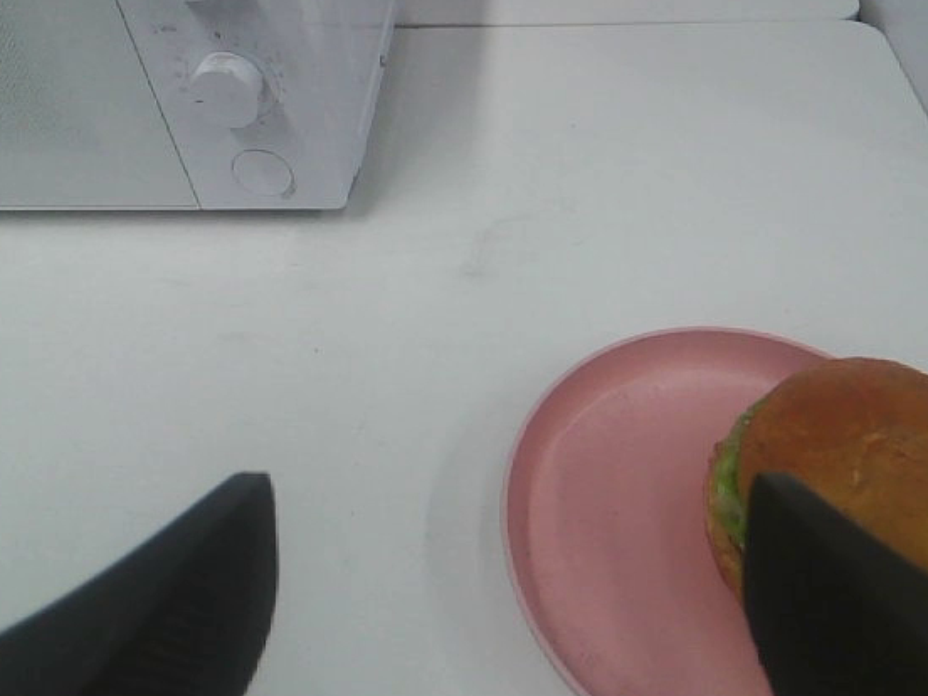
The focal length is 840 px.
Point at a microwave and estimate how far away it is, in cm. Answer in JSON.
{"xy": [155, 74], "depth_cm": 46.1}
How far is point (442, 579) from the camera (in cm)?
37.9
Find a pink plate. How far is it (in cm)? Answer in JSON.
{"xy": [631, 609], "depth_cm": 36.3}
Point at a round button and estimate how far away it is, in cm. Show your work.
Position in the image: (261, 172)
Edge pixels: (234, 173), (291, 173)
Size in pixels = 291 - 234 = 57 px
Physical size: about 3.5 cm
Depth = focal length * physical size / size in pixels = 840 * 3.5 / 57 = 51.6 cm
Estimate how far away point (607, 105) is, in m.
0.623
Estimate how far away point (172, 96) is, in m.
0.471
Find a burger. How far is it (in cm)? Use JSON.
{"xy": [873, 432], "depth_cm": 30.7}
